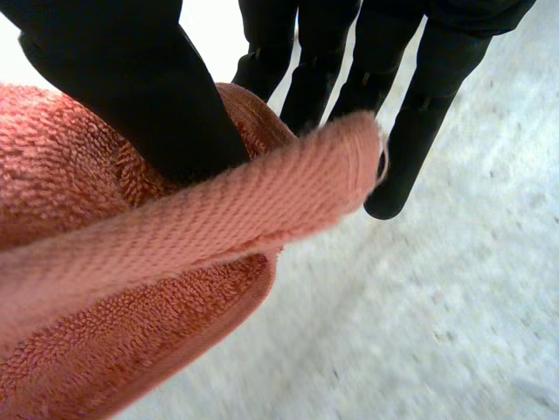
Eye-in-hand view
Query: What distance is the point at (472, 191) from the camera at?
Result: 60.1 cm.
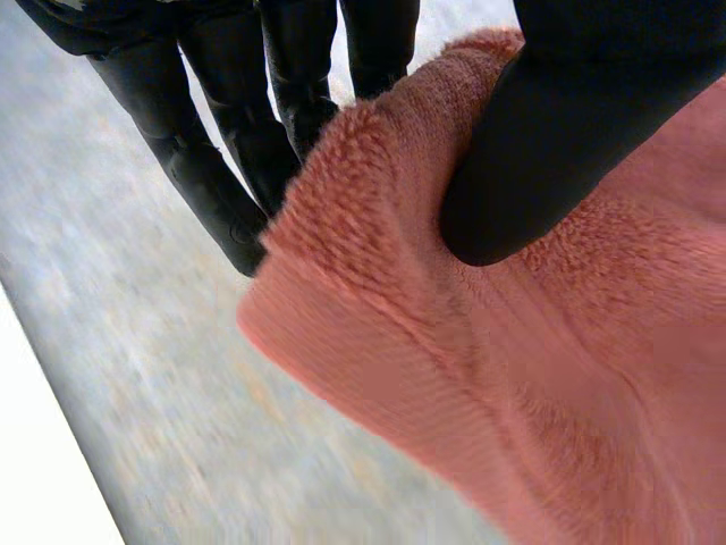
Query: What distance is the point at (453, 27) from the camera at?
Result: 64.9 cm.
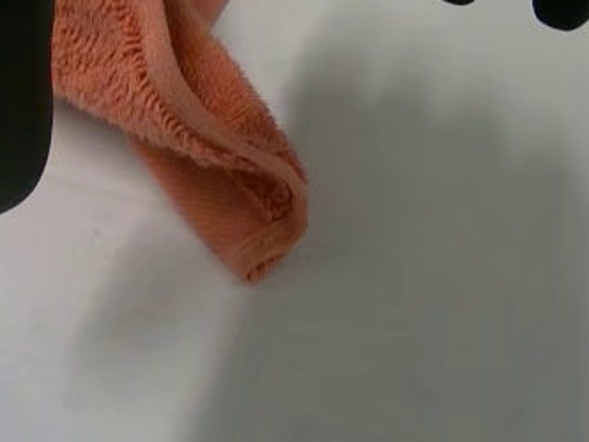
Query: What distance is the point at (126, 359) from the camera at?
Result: 15.9 cm.
